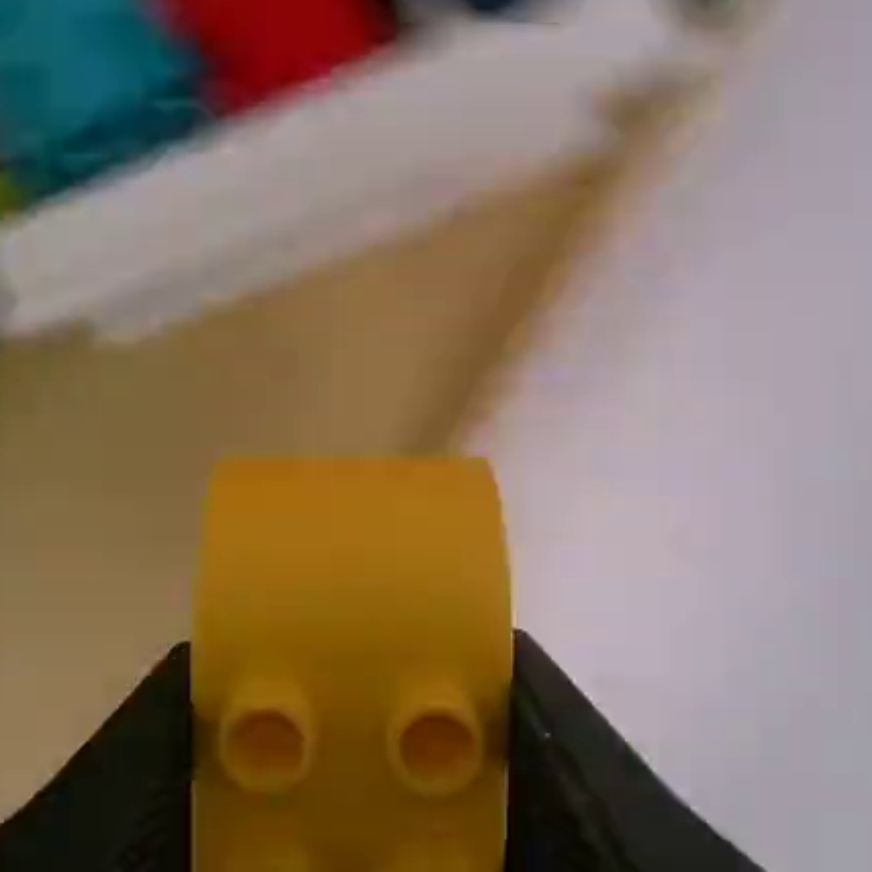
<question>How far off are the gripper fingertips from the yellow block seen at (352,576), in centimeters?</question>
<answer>2.1 cm</answer>
